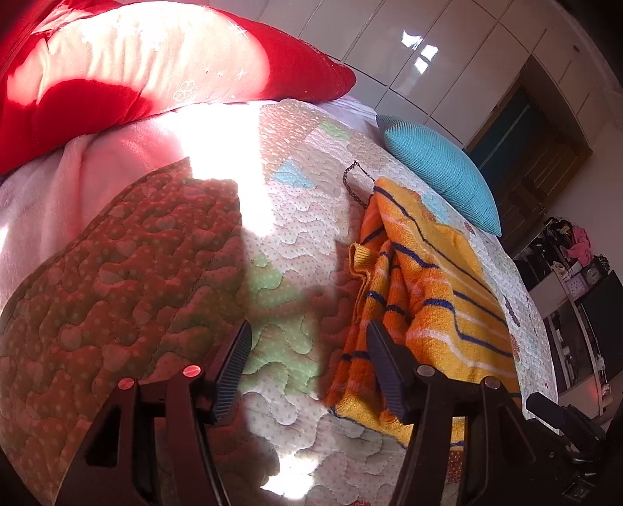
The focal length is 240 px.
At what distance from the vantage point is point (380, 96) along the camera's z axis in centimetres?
156.8

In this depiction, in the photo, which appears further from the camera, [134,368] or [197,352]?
[197,352]

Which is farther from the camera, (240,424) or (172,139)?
(172,139)

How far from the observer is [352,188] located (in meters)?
0.32

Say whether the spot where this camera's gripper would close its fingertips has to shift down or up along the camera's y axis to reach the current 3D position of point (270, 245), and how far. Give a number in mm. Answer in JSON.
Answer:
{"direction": "up", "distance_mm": 46}

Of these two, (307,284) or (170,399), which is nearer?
(170,399)

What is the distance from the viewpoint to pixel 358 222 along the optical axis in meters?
0.26

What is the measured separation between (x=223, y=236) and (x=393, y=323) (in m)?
0.12

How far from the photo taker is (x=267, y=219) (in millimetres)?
189

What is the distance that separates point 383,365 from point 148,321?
11.4cm

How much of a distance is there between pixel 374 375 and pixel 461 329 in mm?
83

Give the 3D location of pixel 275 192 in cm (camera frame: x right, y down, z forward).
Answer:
(-3.1, -6.2, 21.3)

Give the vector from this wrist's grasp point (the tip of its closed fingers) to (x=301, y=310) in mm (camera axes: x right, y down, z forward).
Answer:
(-5, -2, 23)

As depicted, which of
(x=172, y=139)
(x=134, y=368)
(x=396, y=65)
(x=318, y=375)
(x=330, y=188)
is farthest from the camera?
(x=396, y=65)

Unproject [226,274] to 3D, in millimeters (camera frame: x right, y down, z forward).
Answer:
(-51, 9, 142)

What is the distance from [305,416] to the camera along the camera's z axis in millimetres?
110

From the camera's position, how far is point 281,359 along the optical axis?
0.13 m

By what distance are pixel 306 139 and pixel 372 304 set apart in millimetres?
293

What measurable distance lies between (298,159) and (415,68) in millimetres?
1932

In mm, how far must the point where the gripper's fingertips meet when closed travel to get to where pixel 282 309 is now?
24

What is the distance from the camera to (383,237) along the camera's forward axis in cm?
20.8

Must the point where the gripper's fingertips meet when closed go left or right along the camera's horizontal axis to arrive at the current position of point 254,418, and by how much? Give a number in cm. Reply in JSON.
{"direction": "left", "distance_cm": 2.7}

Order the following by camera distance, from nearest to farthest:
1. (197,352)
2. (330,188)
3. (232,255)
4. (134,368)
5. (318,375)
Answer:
(134,368) → (197,352) → (318,375) → (232,255) → (330,188)

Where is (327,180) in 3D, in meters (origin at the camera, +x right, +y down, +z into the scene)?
(0.023, -0.100, 0.288)

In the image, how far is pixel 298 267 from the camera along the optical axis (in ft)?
0.57

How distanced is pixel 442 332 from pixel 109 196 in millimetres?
237

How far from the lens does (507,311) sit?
0.33 m
